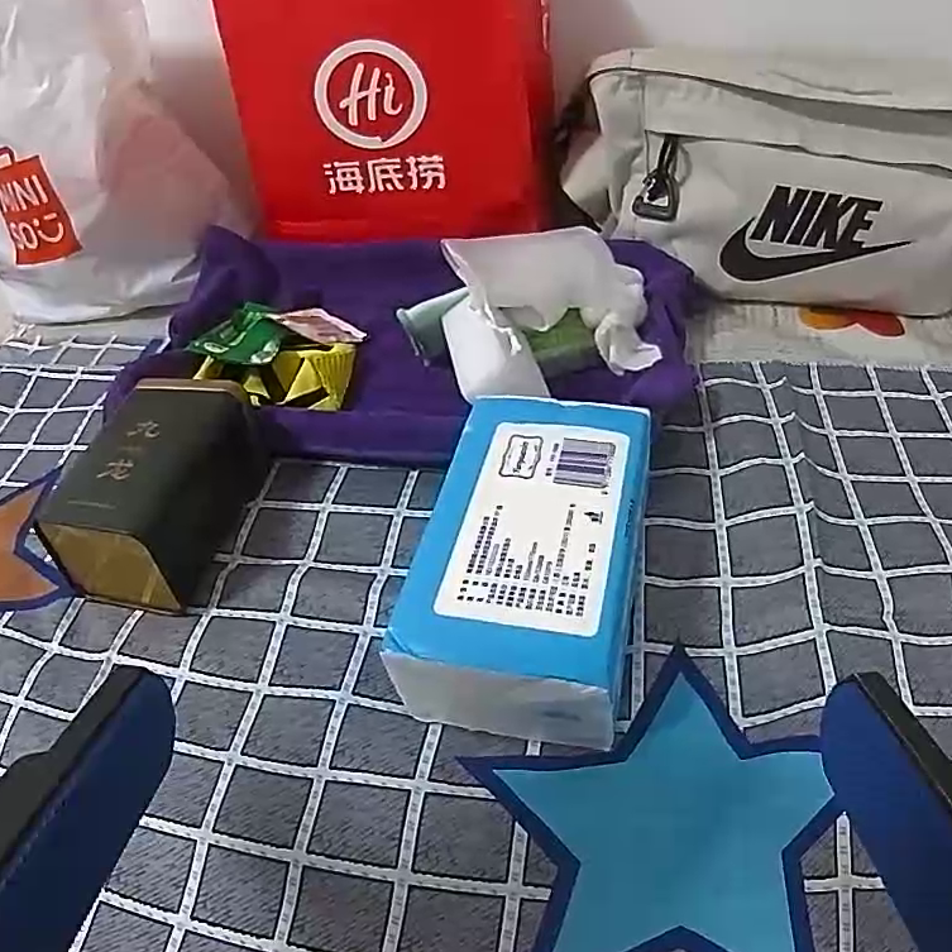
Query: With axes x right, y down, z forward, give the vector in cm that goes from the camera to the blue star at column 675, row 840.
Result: [6.7, 14.8, 26.7]
